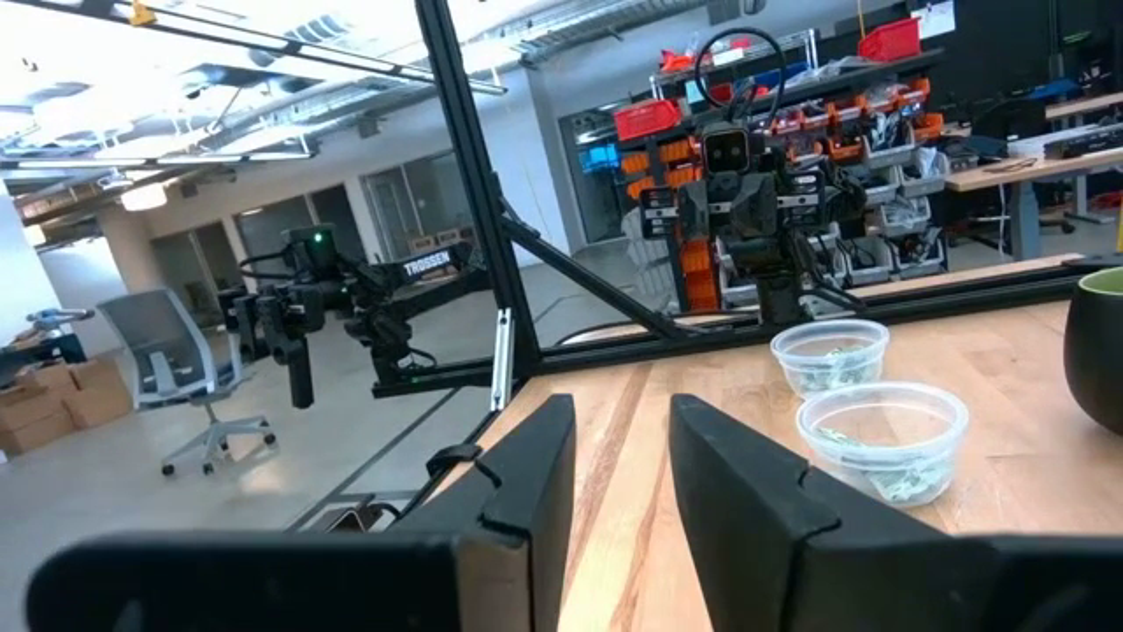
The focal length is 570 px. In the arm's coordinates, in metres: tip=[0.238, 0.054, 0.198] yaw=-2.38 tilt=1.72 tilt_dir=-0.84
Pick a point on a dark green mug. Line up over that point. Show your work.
Dark green mug: at (1094, 330)
Where the gripper would land: below the picture
Offset right in the picture ≈ 0.314 m
Offset up in the picture ≈ 0.256 m
Picture right, in the arm's axes = (cos(yaw), sin(yaw)) = (cos(-2.38), sin(-2.38)) = (-0.724, -0.690)
Picture up, in the arm's axes = (-sin(yaw), cos(yaw)) = (0.690, -0.724)
Move = offset right · picture right + offset up · picture up = 0.314 · (-0.724, -0.690) + 0.256 · (0.690, -0.724) = (-0.051, -0.402) m
Goal = tip + move = (0.238, 0.054) + (-0.051, -0.402) = (0.187, -0.348) m
Length of the move = √((-0.051)² + (-0.402)²) = 0.405 m
Lined up before moving (within 0.02 m)? 0.405 ≥ 0.02, so no
